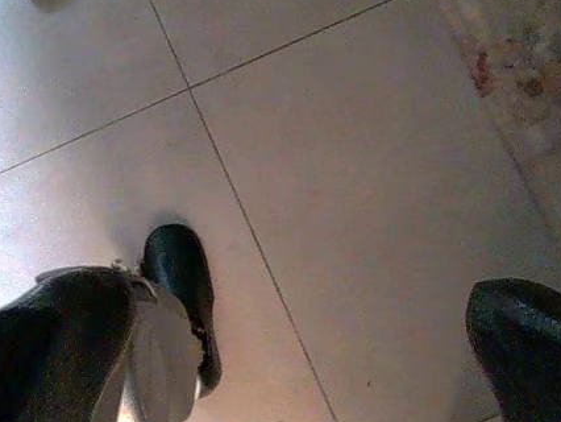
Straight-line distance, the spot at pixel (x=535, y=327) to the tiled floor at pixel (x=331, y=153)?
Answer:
55.5cm
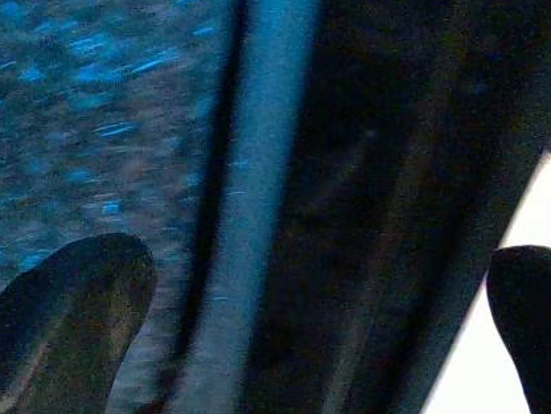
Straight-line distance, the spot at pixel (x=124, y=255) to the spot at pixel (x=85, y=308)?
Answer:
1.6cm
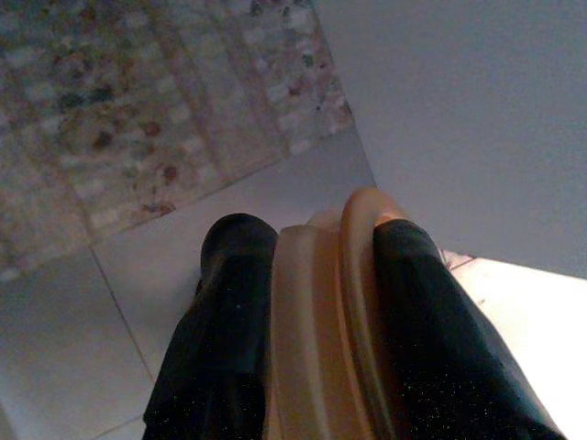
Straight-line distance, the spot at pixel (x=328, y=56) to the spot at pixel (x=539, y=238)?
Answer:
47.0cm
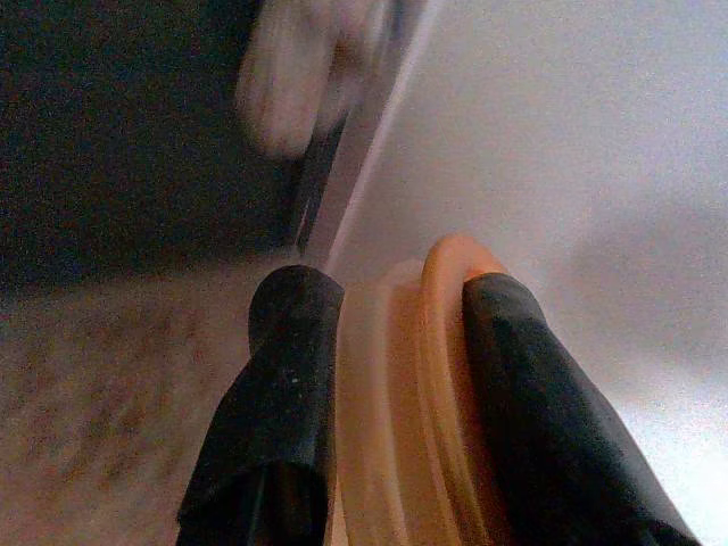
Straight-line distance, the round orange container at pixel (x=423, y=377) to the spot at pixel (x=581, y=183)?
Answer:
36.0cm
